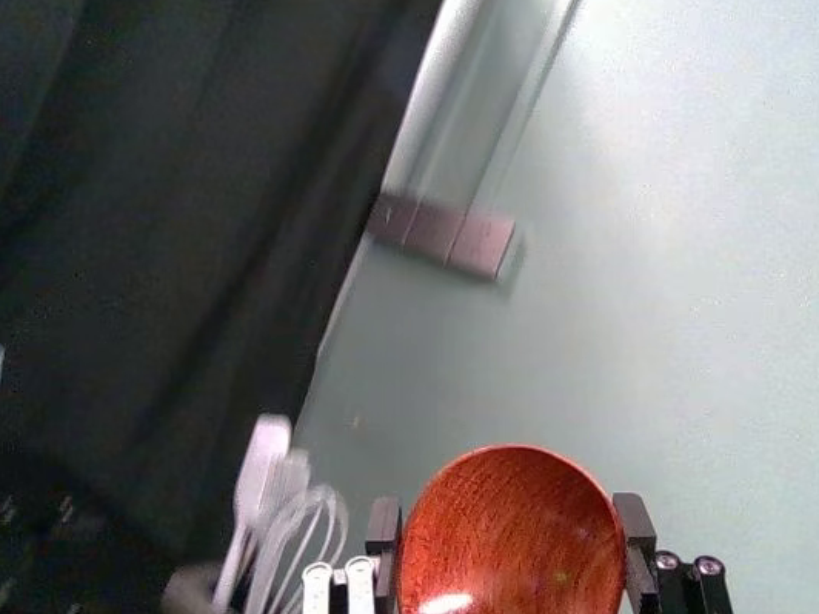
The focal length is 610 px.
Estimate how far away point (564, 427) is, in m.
0.854
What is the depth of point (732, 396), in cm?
77.5
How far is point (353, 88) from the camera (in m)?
0.985
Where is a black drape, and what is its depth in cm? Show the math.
Position in the image: (170, 225)
Edges: (27, 133), (353, 249)
Apparent span = √((353 − 27)² + (249 − 133)²) = 346 px
True span ≈ 47.8 cm
Depth = focal length × true span / apparent span = 610 × 47.8 / 346 = 84.3 cm
